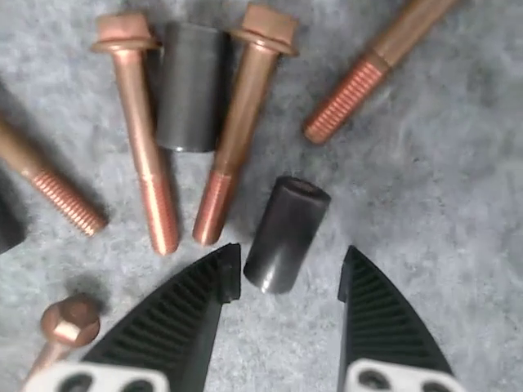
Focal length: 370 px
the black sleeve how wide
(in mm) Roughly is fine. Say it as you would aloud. seventeen millimetres
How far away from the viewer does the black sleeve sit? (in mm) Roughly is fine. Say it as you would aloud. one hundred ten millimetres
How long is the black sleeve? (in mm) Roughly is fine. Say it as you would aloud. thirty-seven millimetres
